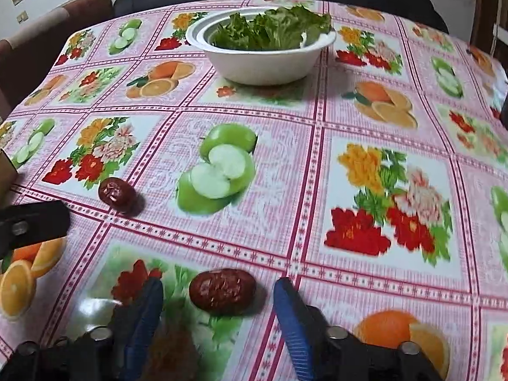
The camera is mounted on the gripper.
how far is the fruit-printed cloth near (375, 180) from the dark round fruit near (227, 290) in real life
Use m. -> Approx. 0.124 m
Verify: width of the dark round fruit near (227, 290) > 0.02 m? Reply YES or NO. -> YES
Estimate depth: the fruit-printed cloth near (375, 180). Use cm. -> Approx. 15.6 cm
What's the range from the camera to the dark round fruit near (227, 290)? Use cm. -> Approx. 11.6 cm
